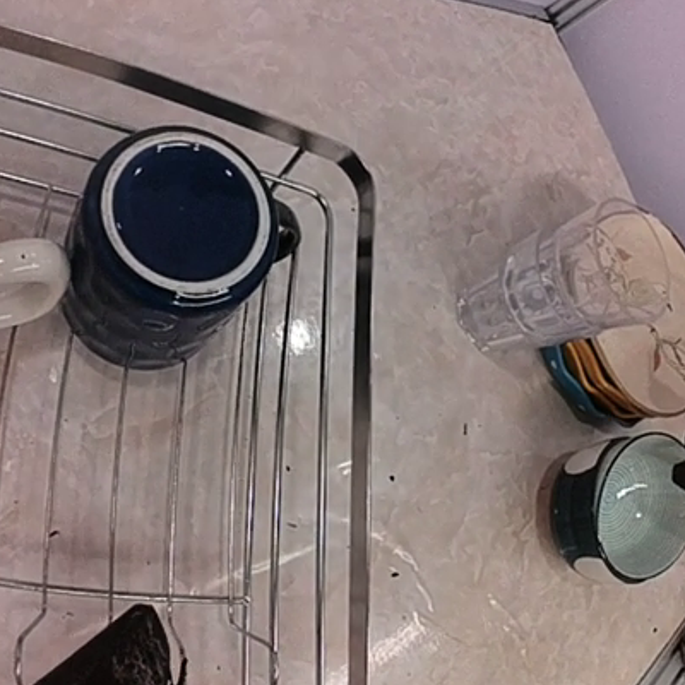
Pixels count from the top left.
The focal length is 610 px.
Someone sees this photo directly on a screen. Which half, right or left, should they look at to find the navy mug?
left
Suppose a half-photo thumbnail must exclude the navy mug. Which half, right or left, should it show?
right
